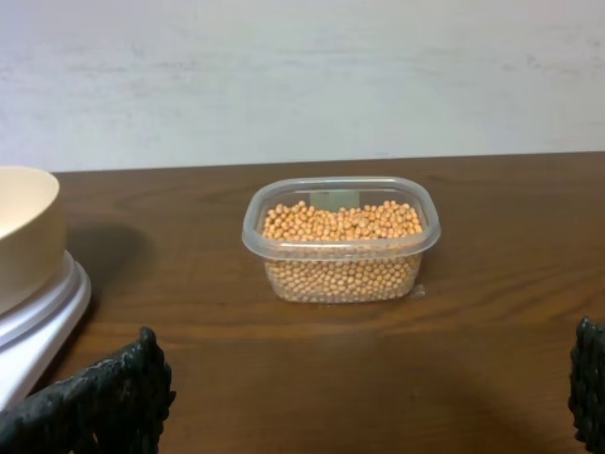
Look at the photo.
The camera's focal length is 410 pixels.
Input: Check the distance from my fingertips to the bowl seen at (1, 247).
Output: Around 0.278 m, I'd say.
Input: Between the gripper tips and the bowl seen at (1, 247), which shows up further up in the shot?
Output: In the shot, the bowl seen at (1, 247) appears further up.
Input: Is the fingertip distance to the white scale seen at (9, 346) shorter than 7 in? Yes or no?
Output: no
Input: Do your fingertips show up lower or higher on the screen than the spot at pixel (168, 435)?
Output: In the image, the fingertips appear higher than the spot at pixel (168, 435).
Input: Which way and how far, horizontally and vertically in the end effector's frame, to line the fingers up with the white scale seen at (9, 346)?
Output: Shift 0.243 m left and 0.121 m down.
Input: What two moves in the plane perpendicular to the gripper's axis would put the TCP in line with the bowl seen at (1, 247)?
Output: Move 0.227 m left and 0.048 m down.
